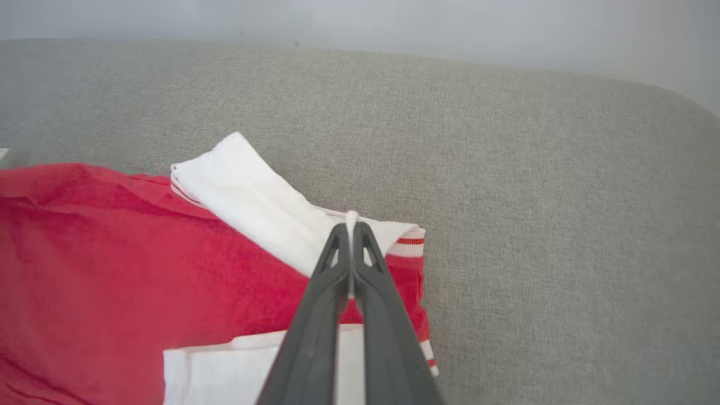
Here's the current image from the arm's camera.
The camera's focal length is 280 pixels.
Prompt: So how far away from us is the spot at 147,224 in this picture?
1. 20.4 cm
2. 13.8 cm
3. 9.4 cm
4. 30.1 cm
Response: 1. 20.4 cm

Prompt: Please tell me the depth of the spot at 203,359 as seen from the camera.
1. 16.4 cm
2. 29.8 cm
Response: 1. 16.4 cm

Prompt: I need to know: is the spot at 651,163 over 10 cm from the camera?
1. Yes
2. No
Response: 1. Yes

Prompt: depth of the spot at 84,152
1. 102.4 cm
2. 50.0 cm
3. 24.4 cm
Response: 3. 24.4 cm

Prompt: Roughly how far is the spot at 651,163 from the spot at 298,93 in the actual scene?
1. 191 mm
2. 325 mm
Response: 2. 325 mm

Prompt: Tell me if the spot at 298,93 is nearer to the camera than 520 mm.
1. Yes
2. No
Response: 1. Yes

